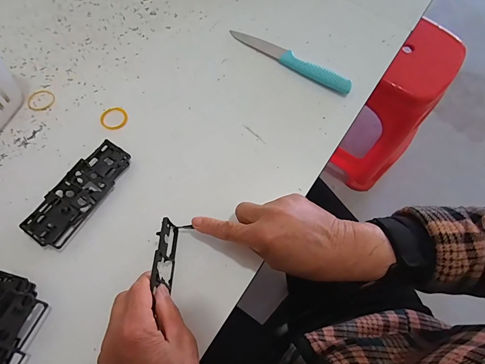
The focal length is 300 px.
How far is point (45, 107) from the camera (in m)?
0.378
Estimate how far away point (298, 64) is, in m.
0.403
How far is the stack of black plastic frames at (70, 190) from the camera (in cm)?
33.2
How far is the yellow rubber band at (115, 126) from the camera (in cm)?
37.3
